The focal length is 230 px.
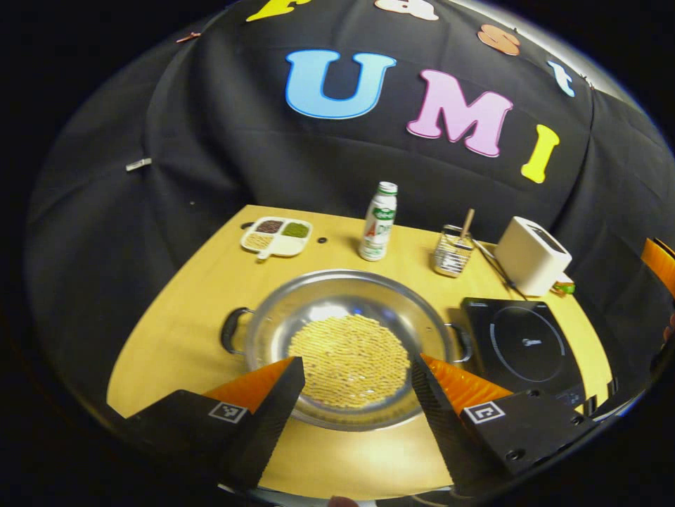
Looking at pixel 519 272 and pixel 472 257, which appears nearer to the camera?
pixel 519 272

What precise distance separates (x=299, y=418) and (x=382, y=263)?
16.51 inches

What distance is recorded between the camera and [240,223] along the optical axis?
0.620 meters

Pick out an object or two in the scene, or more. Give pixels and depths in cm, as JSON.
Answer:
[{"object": "bean-filled pot", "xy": [344, 345], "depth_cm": 33.3}]

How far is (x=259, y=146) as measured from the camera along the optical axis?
0.623 metres

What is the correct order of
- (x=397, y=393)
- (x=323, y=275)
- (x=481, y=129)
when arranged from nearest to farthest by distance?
(x=397, y=393) < (x=323, y=275) < (x=481, y=129)

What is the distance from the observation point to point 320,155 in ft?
2.186

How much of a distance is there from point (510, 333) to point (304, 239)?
50.4 cm

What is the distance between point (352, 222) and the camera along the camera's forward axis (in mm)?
691

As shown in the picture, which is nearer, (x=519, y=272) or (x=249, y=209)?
(x=519, y=272)

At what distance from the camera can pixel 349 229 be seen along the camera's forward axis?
0.654 m

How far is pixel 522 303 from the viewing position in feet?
1.117

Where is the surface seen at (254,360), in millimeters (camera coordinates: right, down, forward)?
(-109, 153, 244)

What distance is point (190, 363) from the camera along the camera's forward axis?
0.258 meters

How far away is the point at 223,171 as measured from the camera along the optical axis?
2.169 feet

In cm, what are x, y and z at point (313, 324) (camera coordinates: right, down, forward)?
(-4.1, 13.6, 36.1)

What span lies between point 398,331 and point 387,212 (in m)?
0.271

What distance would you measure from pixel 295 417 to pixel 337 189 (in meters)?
0.720
